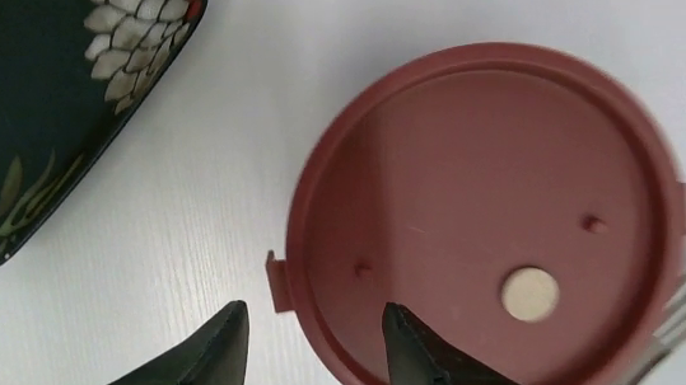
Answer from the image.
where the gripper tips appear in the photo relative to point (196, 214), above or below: Below.
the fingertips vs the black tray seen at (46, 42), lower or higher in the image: Lower.
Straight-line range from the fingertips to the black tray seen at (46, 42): 21.4 cm.
